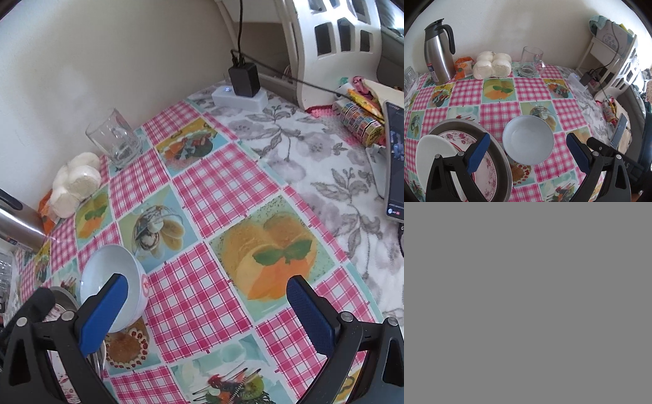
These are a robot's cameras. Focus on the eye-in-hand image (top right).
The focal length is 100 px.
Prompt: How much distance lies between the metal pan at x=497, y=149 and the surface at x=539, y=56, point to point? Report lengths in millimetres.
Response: about 322 millimetres

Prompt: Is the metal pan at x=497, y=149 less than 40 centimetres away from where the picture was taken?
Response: yes

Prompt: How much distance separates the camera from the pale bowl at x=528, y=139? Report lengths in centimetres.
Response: about 22.0 centimetres

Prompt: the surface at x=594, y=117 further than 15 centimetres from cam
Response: yes

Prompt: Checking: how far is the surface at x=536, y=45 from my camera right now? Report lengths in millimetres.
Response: about 429 millimetres

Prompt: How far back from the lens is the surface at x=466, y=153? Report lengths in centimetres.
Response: about 6.5 centimetres

